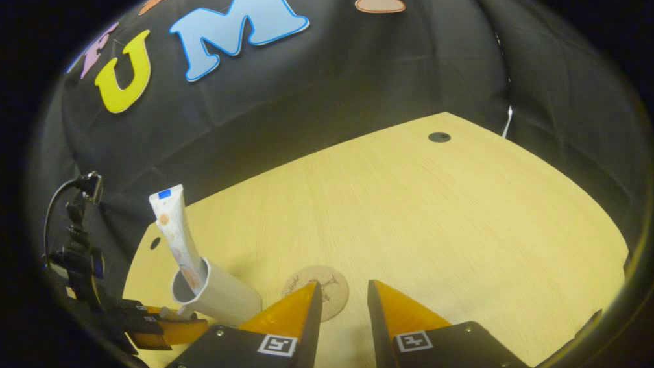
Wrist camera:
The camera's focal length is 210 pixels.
Query: Say which is more distant from the camera: the surface at column 339, row 302 or the surface at column 243, row 279.
Result: surface at column 243, row 279
Query: Say which is more distant from the camera: the surface at column 506, row 251 or the surface at column 257, row 191.
Result: surface at column 257, row 191
Query: Say which is more distant from the camera: the surface at column 346, row 188 or the surface at column 348, row 257.
Result: surface at column 346, row 188
Query: Estimate depth: the surface at column 290, row 52. Give it in mm. Number only.
Result: 406
